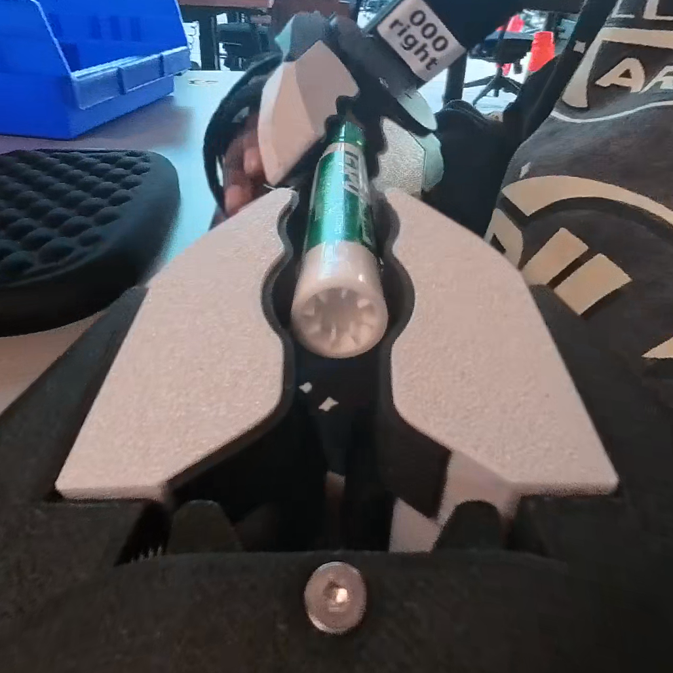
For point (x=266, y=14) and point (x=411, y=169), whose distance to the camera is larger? Point (x=266, y=14).
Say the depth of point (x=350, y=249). Approx. 102 mm.
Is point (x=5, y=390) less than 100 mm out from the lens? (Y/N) N.
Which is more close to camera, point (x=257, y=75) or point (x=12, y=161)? Point (x=257, y=75).
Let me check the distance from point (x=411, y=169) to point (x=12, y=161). Approx. 247 mm.
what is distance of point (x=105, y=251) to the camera Approx. 222 mm.
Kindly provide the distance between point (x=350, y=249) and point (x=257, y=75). Approx. 153 mm.
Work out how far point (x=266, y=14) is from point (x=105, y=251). Approx. 1688 mm.
